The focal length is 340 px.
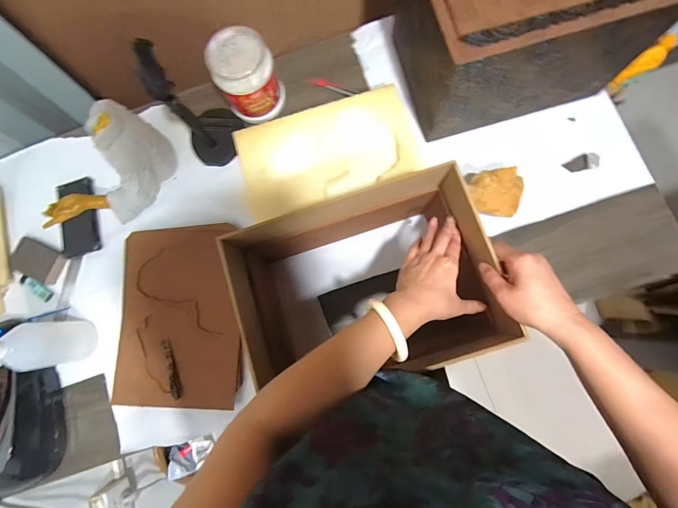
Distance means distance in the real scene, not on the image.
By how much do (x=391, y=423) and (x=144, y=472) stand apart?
105.8cm

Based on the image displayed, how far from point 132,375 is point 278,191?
17.69 inches

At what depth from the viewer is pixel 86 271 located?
0.69 metres

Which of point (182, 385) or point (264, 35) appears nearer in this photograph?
point (182, 385)

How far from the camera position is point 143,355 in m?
0.65

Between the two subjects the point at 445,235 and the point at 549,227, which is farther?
the point at 549,227

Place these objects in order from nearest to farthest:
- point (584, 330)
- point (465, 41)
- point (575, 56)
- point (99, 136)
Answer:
point (584, 330), point (465, 41), point (575, 56), point (99, 136)

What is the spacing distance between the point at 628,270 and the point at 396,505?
695 millimetres

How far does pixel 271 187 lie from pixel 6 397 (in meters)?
0.58

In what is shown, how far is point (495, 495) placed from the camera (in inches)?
8.21

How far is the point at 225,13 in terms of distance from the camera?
0.82 m

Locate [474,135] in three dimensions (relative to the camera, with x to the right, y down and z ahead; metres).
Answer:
(0.274, -0.240, 0.681)

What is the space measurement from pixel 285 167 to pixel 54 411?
0.63 m

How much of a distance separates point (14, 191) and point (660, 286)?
5.551 feet

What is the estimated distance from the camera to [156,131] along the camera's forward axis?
0.67 m

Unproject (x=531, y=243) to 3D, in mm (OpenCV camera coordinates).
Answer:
(375, -21, 654)

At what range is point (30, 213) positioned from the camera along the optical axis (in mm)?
742

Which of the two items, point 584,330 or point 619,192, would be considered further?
point 619,192

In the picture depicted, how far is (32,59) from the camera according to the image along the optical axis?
820 mm

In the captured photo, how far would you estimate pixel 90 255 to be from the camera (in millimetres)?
689

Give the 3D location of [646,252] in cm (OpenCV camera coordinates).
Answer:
(57.8, -0.2, 63.2)

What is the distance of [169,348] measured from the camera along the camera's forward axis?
645 mm

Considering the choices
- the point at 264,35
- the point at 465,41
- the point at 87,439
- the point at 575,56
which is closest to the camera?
the point at 465,41
